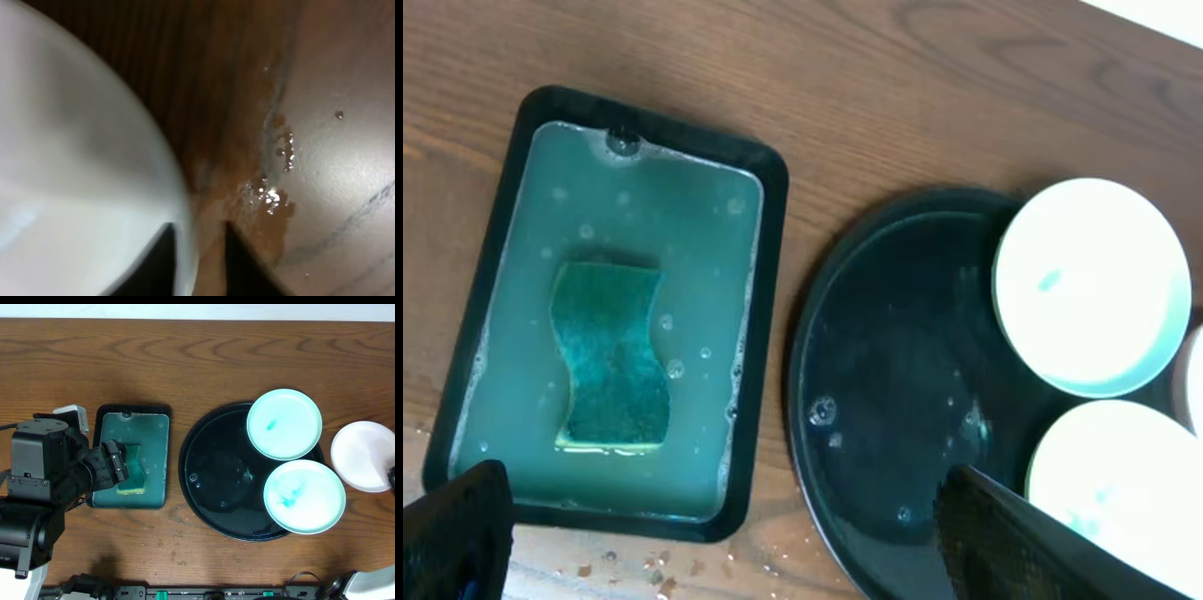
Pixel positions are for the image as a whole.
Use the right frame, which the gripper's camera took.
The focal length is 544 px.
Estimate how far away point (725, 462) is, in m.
0.372
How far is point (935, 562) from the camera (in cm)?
40.2
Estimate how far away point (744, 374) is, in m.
0.388
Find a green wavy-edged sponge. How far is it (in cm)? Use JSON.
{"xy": [610, 353], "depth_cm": 34.5}
